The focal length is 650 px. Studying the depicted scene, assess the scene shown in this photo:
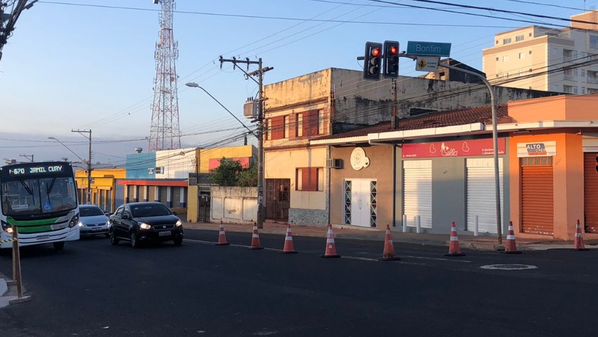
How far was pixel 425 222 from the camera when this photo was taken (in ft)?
96.7

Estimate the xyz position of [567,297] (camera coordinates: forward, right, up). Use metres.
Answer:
(10.25, 4.20, -2.01)

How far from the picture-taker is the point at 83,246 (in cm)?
2529

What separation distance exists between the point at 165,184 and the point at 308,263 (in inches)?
1861

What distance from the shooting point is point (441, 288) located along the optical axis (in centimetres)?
1163

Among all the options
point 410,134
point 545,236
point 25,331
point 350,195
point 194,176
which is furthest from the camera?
point 194,176

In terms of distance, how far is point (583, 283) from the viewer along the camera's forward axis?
11634 mm

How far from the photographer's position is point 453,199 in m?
27.8

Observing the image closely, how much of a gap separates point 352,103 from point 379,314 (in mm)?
30001

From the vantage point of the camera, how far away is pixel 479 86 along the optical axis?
43217 mm

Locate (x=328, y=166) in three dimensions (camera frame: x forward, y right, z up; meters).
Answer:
(36.24, 1.62, 0.11)

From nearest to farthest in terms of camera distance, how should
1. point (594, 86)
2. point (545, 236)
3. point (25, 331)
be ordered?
point (25, 331) < point (545, 236) < point (594, 86)

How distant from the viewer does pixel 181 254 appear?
19867 millimetres

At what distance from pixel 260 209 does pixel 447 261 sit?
20531 mm

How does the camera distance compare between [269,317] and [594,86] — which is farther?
[594,86]

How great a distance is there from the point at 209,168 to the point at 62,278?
43.5 m

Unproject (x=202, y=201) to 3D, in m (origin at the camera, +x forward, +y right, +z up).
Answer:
(51.19, -7.54, -2.55)

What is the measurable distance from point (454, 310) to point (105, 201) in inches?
2948

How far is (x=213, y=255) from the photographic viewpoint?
63.3 ft

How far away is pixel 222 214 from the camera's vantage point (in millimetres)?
48351

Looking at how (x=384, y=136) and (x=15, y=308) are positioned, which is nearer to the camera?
(x=15, y=308)

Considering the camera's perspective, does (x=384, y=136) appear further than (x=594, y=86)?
No

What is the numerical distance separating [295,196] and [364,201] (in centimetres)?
784
